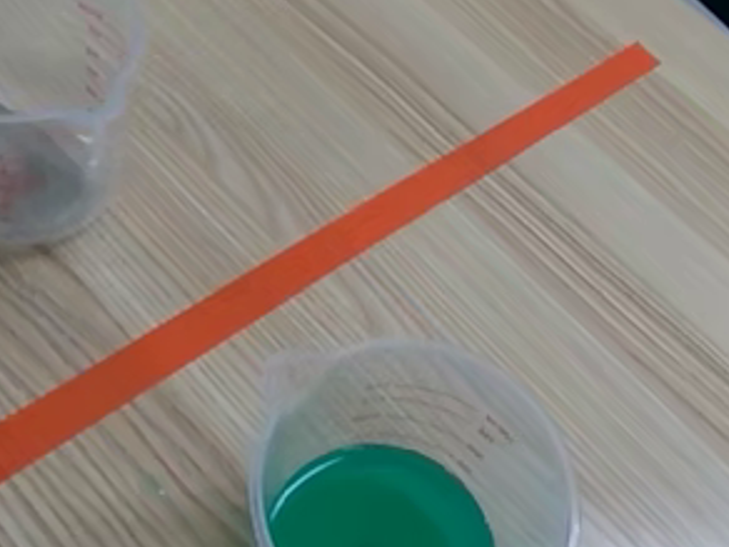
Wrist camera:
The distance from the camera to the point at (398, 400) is 311mm.
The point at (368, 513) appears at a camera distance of 335mm.
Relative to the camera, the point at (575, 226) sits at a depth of 453mm.
